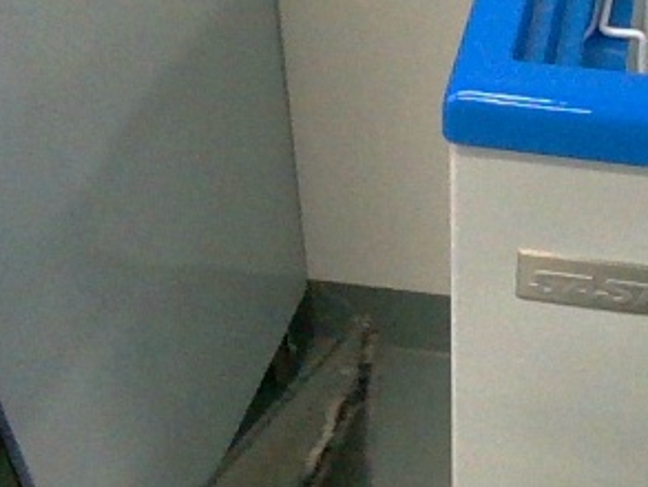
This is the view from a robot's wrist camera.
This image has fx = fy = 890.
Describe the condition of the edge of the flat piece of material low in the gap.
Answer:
Rough and ragged
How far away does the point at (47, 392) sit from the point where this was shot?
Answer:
The depth is 27 inches.
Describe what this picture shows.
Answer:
A large grey panel stands on the left and a white unit with a glossy blue top on the right, with a ragged-edged flat piece of material in the gap between them in front of a pale wall.
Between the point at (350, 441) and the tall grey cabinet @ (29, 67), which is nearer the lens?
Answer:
The closer one is the point at (350, 441).
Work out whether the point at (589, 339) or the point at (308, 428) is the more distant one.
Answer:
Probably the point at (589, 339).
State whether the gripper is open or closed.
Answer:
No gripper is visible in the photo, so its state can't be told.
